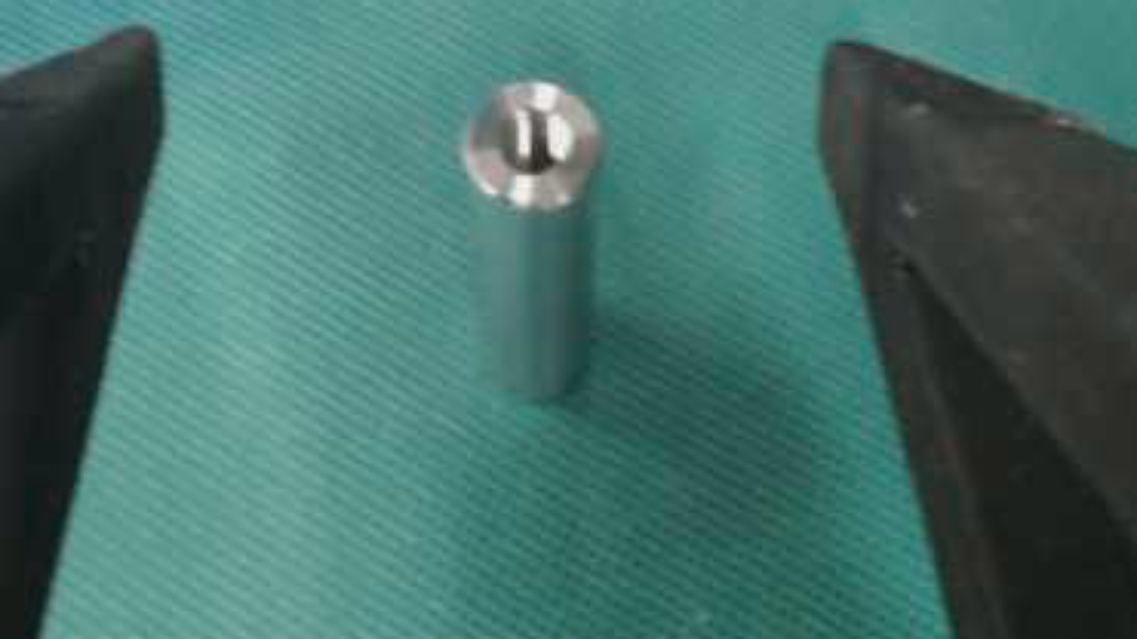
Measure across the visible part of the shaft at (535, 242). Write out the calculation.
True size ≈ 1.0 cm
Opposite edges: (477, 242), (594, 242)
Size in the image = 594 - 477 = 117 px
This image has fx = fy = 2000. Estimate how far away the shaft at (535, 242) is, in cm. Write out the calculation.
Distance from the camera = focal length · true size / size in the image = 2000 · 1.0 / 117 = 17.1 cm
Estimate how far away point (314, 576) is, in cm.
19.7
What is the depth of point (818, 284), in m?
0.211
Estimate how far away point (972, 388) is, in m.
0.129
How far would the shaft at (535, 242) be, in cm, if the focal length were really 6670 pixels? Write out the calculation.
Distance from the camera = focal length · true size / size in the image = 6670 · 1.0 / 117 = 57.0 cm
